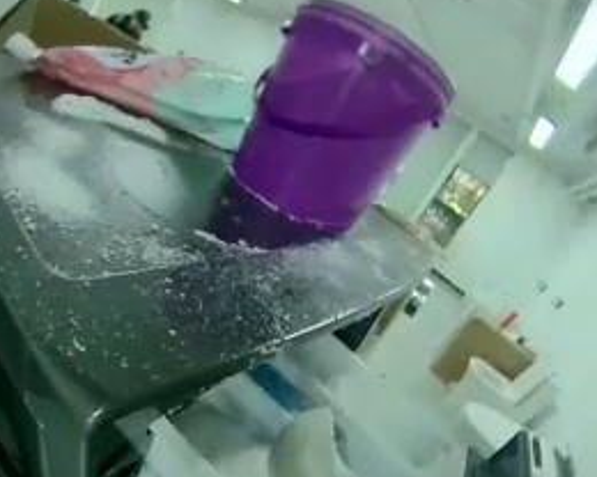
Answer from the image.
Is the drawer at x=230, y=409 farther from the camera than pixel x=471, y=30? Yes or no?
no
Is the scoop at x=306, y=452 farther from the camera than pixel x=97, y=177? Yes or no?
no
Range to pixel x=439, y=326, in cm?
370.2 cm
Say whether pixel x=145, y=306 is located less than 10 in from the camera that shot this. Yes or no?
yes
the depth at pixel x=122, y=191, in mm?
177 mm
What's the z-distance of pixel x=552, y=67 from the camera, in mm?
2478 mm
